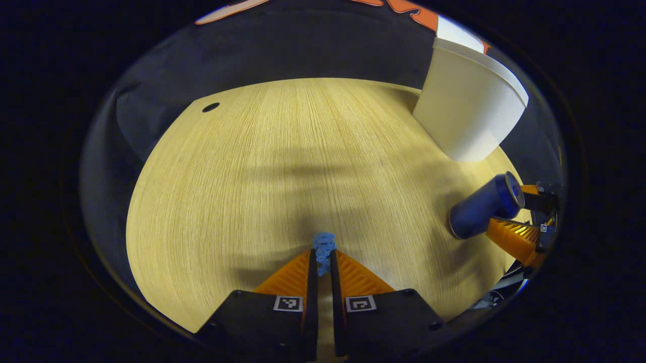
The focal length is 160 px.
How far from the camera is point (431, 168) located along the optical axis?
22.1 cm

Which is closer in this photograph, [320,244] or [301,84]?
[320,244]

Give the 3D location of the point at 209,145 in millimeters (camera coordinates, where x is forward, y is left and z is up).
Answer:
(223, 195, 78)

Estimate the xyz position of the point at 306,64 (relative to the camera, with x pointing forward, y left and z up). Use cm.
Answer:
(31.6, 4.4, 36.9)

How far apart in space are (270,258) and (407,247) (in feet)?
0.496

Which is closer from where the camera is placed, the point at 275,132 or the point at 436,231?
the point at 436,231

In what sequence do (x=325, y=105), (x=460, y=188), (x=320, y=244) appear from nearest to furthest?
(x=320, y=244) < (x=460, y=188) < (x=325, y=105)

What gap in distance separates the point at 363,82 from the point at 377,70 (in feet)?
0.225

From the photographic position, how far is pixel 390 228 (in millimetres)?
167

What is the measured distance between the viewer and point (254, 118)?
0.857ft

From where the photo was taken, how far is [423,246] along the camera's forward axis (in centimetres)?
15.5

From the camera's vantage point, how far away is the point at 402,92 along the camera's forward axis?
1.243ft

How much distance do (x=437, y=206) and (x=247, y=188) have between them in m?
0.256

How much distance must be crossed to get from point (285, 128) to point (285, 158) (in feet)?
0.243

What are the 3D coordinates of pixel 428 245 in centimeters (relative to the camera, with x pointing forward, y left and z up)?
(15.6, -13.1, -8.4)

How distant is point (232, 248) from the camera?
0.477 ft

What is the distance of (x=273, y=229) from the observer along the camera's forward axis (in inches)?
6.35

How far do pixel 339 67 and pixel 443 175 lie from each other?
40.8cm

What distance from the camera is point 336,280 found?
0.296ft

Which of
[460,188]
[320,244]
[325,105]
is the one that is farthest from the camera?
[325,105]

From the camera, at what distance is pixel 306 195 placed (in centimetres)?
18.4

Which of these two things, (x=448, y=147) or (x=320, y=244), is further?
(x=448, y=147)

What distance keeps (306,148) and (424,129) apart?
26.0 cm
